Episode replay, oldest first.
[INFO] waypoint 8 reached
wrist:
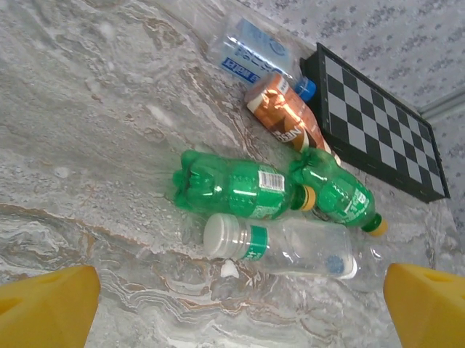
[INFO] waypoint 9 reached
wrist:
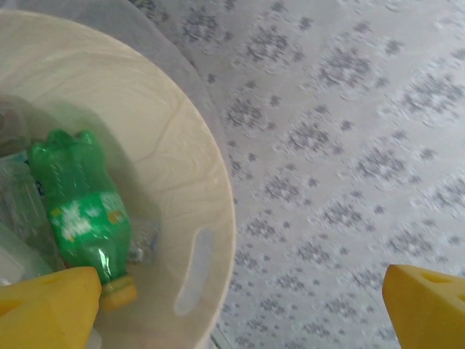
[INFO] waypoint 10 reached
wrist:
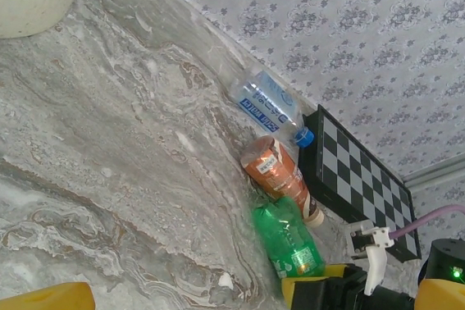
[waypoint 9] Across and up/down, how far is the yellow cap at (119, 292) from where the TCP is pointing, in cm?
The move is 9.9 cm to the left and 11.7 cm down.

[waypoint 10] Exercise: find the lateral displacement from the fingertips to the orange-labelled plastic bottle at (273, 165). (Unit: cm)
Close to 2.8 cm to the right.

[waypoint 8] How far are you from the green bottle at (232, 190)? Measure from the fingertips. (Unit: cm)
Estimated at 16.9 cm.

